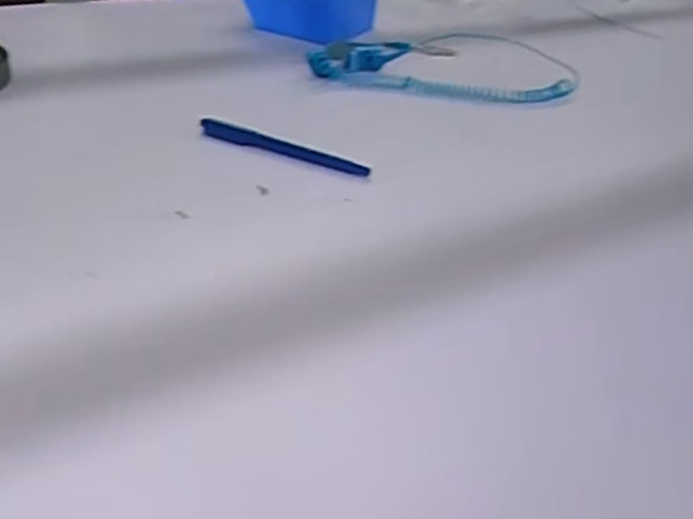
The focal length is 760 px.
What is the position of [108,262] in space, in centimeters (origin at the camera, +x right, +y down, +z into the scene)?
(-12.9, 0.2, 40.9)

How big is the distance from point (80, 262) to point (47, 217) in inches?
1.81

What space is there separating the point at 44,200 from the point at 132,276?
8.4 centimetres

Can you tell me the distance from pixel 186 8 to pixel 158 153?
41.1 cm

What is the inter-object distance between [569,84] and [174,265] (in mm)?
467

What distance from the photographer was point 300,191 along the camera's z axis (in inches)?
20.16

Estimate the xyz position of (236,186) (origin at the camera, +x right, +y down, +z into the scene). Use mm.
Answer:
(-74, -49, 507)

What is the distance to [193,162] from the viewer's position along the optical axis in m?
0.526

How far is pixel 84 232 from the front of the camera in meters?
0.427

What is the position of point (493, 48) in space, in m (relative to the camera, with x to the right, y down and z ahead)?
(0.154, -0.221, 0.804)

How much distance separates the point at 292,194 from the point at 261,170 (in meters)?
0.037

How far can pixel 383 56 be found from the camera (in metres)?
0.750

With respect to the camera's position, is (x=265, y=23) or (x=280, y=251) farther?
(x=265, y=23)

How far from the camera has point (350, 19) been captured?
83.2 cm

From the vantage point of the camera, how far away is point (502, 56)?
80.1 cm

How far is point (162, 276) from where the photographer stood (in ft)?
1.360

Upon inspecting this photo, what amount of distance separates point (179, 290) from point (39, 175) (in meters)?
0.133

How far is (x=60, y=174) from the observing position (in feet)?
1.556

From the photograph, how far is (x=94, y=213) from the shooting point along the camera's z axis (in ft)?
1.459

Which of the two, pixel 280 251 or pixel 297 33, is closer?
pixel 280 251

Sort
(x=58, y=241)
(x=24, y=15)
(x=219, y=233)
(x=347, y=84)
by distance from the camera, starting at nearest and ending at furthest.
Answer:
(x=58, y=241) < (x=219, y=233) < (x=347, y=84) < (x=24, y=15)

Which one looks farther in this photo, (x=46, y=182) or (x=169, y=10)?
(x=169, y=10)

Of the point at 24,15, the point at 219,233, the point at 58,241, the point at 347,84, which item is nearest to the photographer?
the point at 58,241
